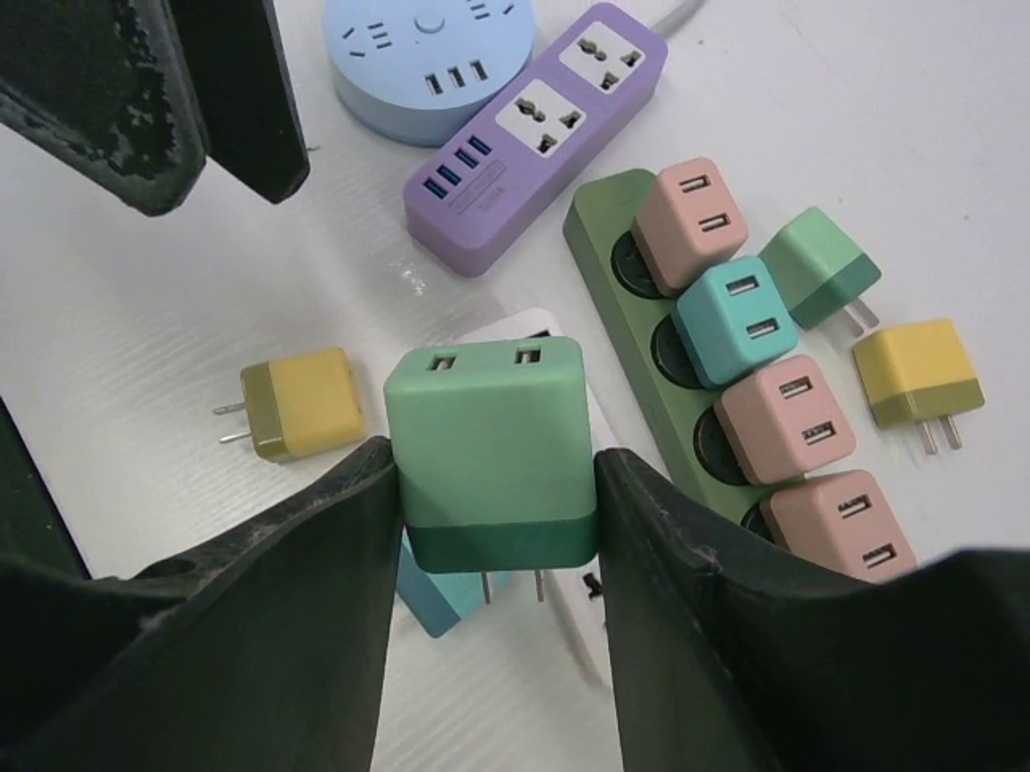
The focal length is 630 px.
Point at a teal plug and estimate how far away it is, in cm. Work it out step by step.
Location: (731, 320)
Edge pixels: (706, 271), (755, 369)
Size in pixels = sqrt((755 - 706)^2 + (369 - 271)^2) = 110 px
Actual size ≈ 4.1 cm
Depth = focal length * actual size / size in pixels = 630 * 4.1 / 110 = 23.5 cm
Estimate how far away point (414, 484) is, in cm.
12.6
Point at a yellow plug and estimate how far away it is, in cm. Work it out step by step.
Location: (301, 406)
Edge pixels: (274, 361), (298, 458)
Size in pixels = sqrt((298 - 274)^2 + (458 - 361)^2) = 100 px
Actual size ≈ 4.3 cm
Depth = focal length * actual size / size in pixels = 630 * 4.3 / 100 = 27.1 cm
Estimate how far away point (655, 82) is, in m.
0.332
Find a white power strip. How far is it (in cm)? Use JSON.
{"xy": [576, 591], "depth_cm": 24.8}
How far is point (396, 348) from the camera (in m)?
0.302
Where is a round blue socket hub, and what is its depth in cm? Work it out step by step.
Location: (416, 65)
Edge pixels: (333, 73), (517, 73)
Size in pixels = 517 - 333 = 184 px
Actual size ≈ 9.1 cm
Depth = focal length * actual size / size in pixels = 630 * 9.1 / 184 = 31.2 cm
